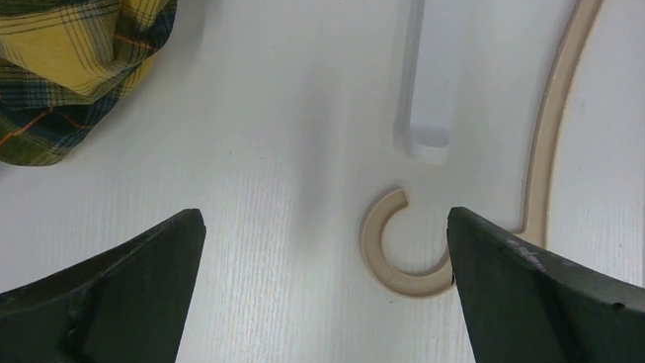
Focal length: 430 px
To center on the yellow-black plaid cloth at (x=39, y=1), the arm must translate left.
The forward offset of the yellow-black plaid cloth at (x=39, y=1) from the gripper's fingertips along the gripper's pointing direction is 5 in.
